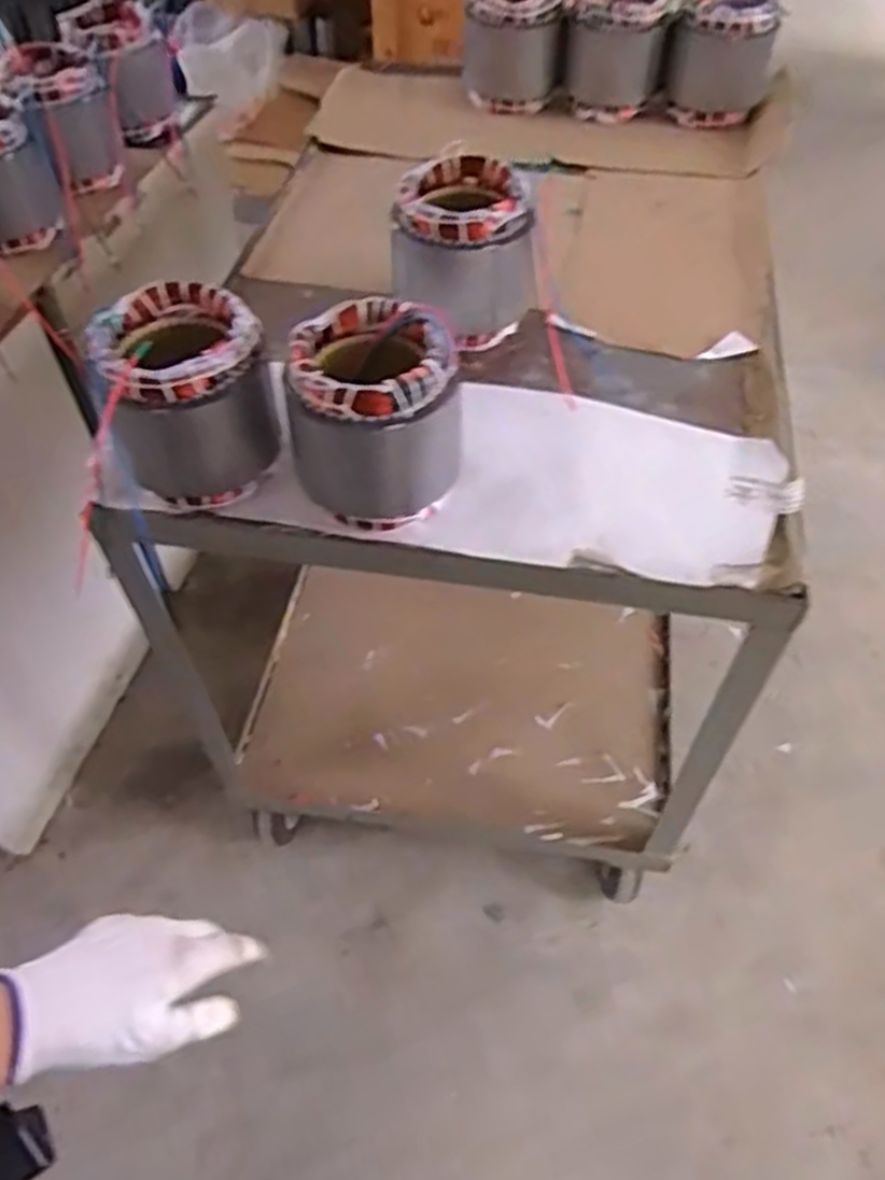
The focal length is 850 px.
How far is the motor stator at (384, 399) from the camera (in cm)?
77.5
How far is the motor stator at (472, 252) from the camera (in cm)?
96.1
